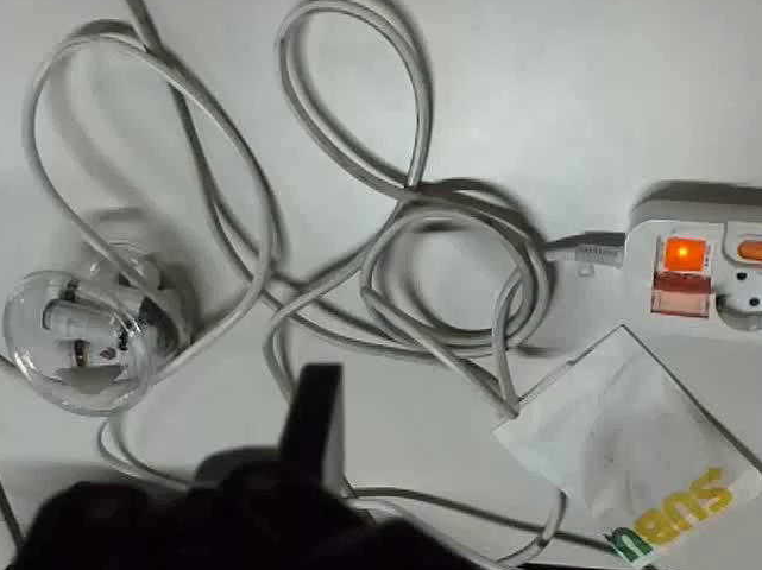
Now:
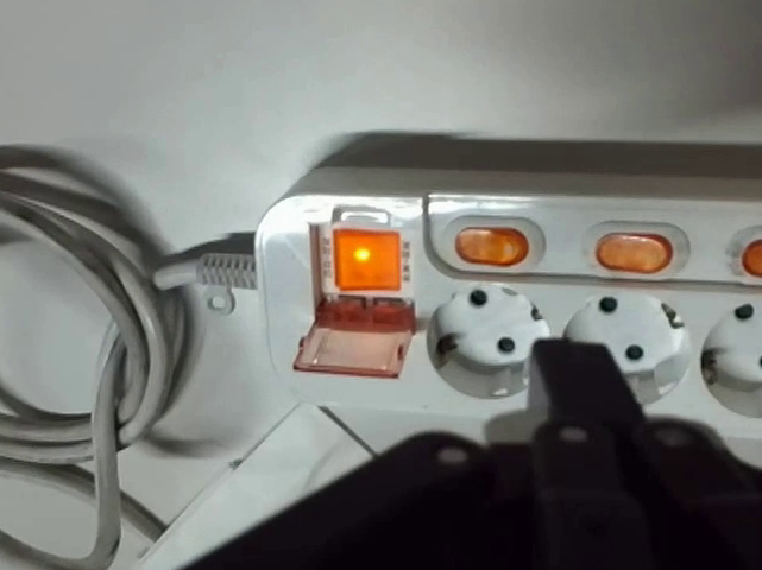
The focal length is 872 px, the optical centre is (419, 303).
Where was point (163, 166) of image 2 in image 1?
[553, 193]
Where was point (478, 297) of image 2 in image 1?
[741, 276]
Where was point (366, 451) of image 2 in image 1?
[655, 359]
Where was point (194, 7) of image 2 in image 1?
[587, 109]
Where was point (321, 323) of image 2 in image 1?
[656, 287]
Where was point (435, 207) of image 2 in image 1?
[730, 229]
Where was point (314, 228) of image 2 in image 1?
[658, 237]
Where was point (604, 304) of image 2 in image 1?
out of view
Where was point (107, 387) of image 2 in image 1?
[503, 315]
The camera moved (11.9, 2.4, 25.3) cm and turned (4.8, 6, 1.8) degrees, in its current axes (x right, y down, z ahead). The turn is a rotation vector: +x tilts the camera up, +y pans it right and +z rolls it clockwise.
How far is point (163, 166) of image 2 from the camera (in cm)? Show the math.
Match in image 1: (553, 193)
Lens distortion: small
With the camera's turn undone = (553, 193) rotated by (-4.8, -6, -1.8) degrees = (458, 265)
Disparity in x = 458 − 163 = 295 px
Pixels from centre = 458 − 419 = 39 px
Depth = (focal length × move right − pixels from centre × move ahead) / disparity = (872 × 11.9 − 39 × 25.3) / 295 = (10376.8 − 986.7) / 295 = 9390.1 / 295 = 31.8 cm
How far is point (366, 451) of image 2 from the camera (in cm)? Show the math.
Match in image 1: (655, 359)
Lens distortion: small
With the camera's turn undone = (655, 359) rotated by (-4.8, -6, -1.8) degrees = (564, 425)
Disparity in x = 564 − 366 = 198 px
Pixels from centre = 564 − 419 = 145 px
Depth = (focal length × move right − pixels from centre × move ahead) / disparity = (872 × 11.9 − 145 × 25.3) / 198 = (10376.8 − 3668.5) / 198 = 6708.3 / 198 = 33.9 cm
